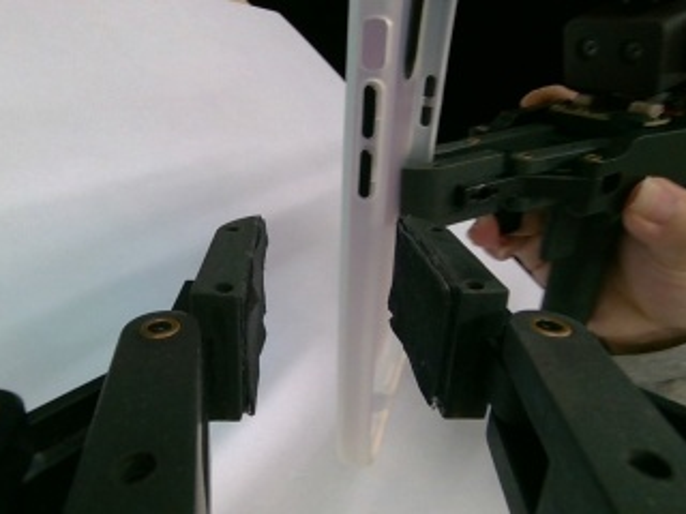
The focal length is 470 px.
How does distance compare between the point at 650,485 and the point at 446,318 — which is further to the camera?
the point at 446,318

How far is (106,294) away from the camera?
214 mm

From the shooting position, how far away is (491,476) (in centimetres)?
31.0

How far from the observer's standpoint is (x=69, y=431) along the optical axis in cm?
6.4

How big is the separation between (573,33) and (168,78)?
0.274m

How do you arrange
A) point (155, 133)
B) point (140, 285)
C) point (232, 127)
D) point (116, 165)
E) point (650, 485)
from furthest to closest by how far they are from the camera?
point (232, 127) > point (155, 133) > point (116, 165) > point (140, 285) > point (650, 485)

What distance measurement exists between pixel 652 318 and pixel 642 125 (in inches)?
4.03

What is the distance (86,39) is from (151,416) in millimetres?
351

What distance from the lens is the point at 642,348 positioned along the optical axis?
0.254 meters

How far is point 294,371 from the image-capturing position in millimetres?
260

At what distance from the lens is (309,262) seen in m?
0.324

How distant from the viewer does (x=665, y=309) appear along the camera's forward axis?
23.3 centimetres

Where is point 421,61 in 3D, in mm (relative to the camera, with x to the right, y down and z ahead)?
(25, -63, 151)

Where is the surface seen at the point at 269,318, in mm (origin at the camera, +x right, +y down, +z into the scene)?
(-44, 36, 271)

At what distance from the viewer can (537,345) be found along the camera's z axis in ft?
0.237

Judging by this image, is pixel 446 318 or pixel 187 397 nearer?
pixel 187 397

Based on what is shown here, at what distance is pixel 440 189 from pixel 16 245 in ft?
0.617
